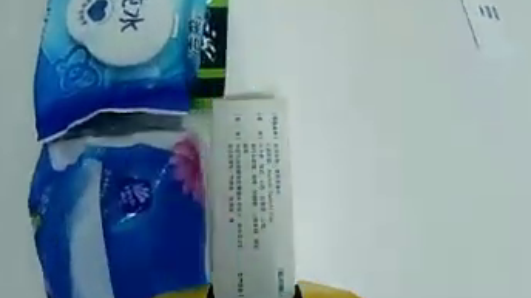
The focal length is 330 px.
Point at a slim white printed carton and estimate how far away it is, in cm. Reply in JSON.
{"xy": [252, 226], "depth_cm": 10.6}
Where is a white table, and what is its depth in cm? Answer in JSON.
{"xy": [420, 87], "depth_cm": 20.6}
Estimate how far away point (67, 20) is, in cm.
17.0
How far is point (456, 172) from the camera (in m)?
0.20
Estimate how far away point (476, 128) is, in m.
0.20
